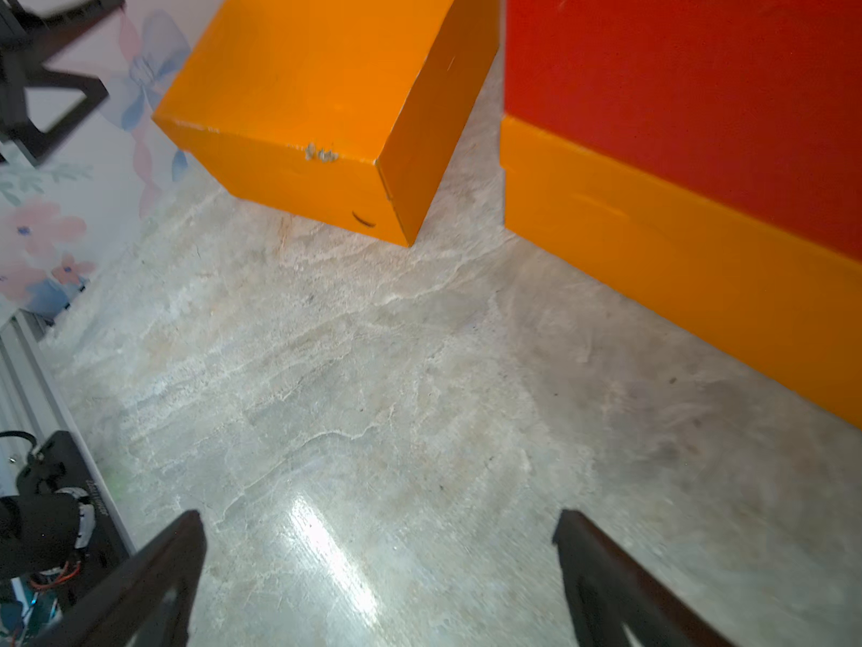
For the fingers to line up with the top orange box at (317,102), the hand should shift 6.3 centimetres left.
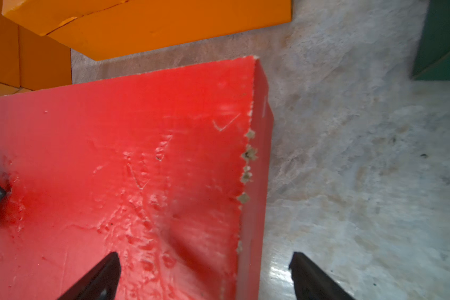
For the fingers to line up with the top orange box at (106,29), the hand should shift 13.5 centimetres left.
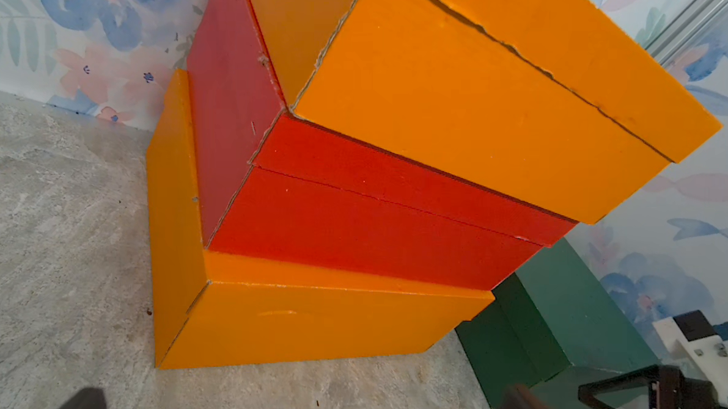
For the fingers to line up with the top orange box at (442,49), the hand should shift 6.9 centimetres right.
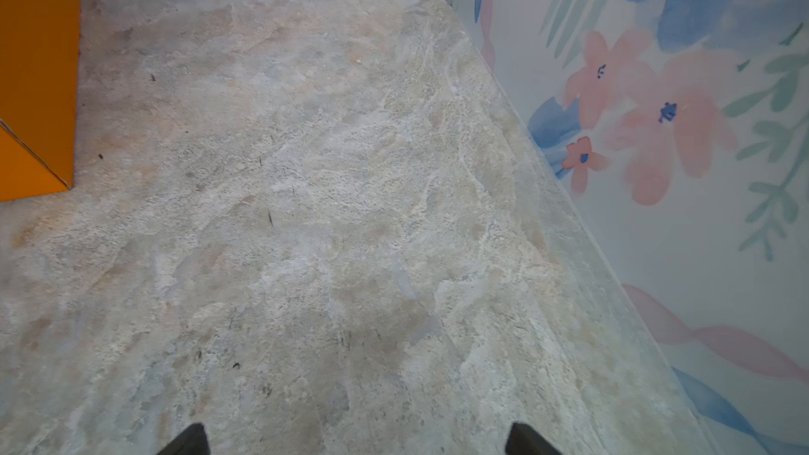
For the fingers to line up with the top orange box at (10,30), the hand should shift 21.0 centimetres left.
